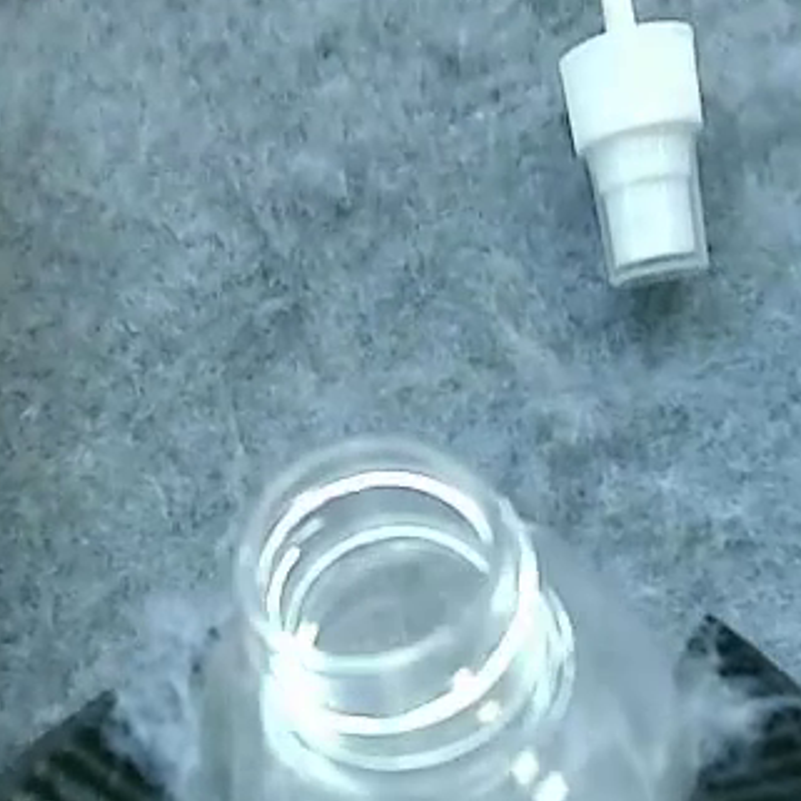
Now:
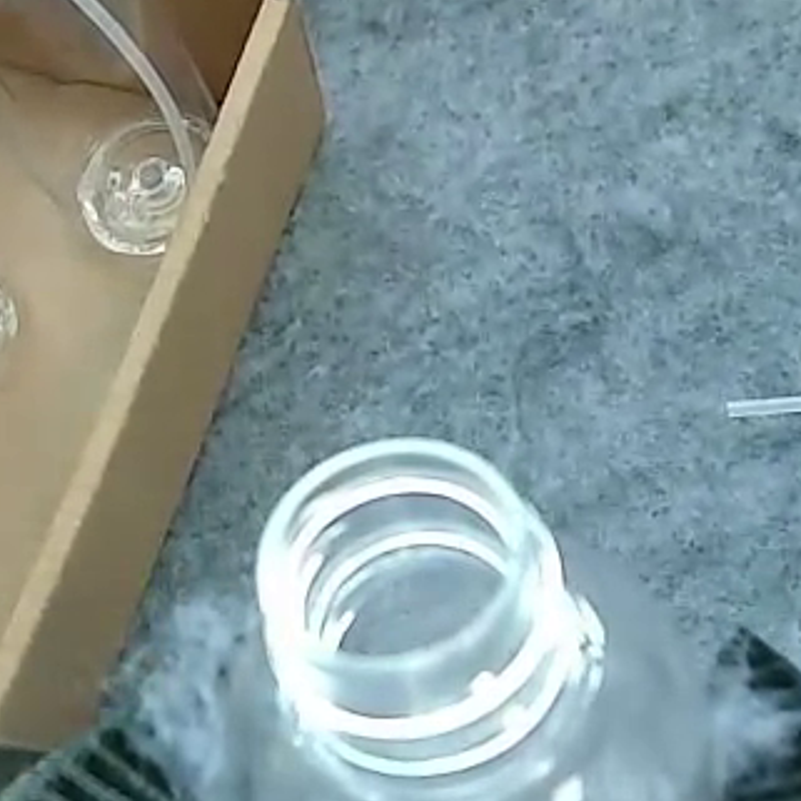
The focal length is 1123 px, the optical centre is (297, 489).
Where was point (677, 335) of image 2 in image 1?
[378, 307]
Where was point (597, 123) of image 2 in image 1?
[255, 74]
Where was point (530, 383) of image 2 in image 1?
[245, 385]
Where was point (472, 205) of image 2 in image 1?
[145, 194]
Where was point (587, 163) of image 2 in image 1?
[254, 124]
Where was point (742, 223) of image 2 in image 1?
[420, 169]
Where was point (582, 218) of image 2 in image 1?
[260, 192]
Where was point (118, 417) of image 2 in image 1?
out of view
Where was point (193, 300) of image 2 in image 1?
out of view
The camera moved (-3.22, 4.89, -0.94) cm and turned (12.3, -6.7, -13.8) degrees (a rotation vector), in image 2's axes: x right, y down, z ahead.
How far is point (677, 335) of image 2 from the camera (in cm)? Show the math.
In image 1: (378, 307)
Lens distortion: small
Without the rotation = (378, 307) rotated by (-12.3, 6.7, 13.8) degrees = (522, 587)
Disparity in y = 587 - 335 = 252 px
Pixels from centre = 587 - 489 = 98 px
Depth = (focal length * move down - pixels from centre * move ahead) / disparity = (1123 * 4.89 - 98 * (-0.94)) / 252 = (5491.47 - (-92.12)) / 252 = 5583.59 / 252 = 22.2 cm
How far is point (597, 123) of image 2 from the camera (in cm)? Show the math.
In image 1: (255, 74)
Lens distortion: small
Without the rotation = (255, 74) rotated by (-12.3, 6.7, 13.8) degrees = (452, 345)
Disparity in y = 345 - 123 = 222 px
Pixels from centre = 345 - 489 = -144 px
Depth = (focal length * move down - pixels from centre * move ahead) / disparity = (1123 * 4.89 - (-144) * (-0.94)) / 222 = (5491.47 - 135.36) / 222 = 5356.11 / 222 = 24.1 cm
